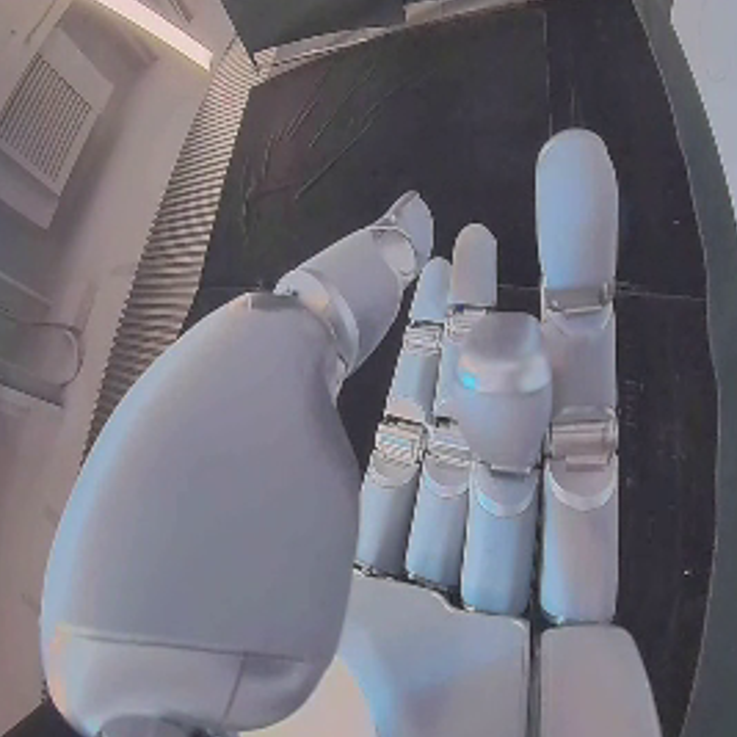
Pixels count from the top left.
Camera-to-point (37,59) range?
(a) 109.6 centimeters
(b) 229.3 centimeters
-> (a)
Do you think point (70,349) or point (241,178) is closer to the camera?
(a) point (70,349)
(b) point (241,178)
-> (b)
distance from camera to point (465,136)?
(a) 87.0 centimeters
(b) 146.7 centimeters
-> (a)
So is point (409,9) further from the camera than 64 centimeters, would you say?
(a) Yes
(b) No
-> (a)
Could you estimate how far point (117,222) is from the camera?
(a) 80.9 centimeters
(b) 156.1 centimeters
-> (b)
